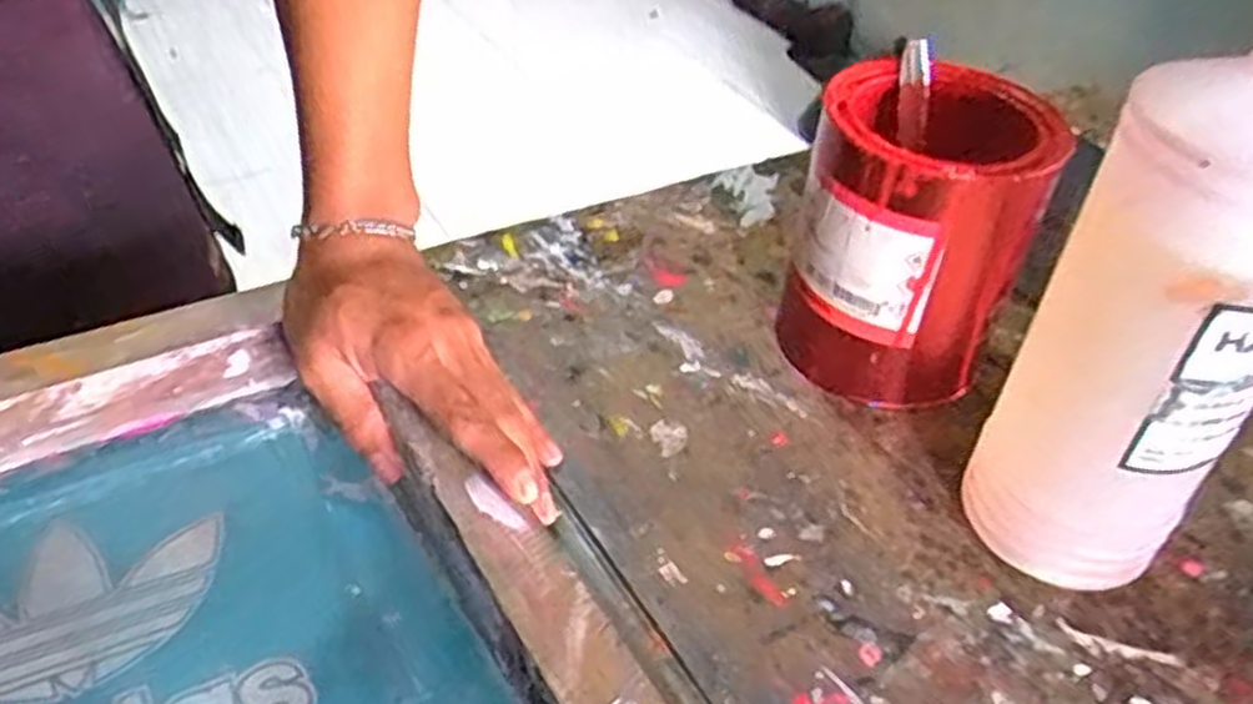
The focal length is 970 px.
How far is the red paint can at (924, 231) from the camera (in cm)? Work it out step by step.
Endpoints: (974, 68), (828, 392)
Real size ≈ 18.0 cm
Size in pixels = √((974 − 828)² + (392 − 68)²) = 355 px
Depth = focal length × real size / size in pixels = 970 × 18.0 / 355 = 49.2 cm
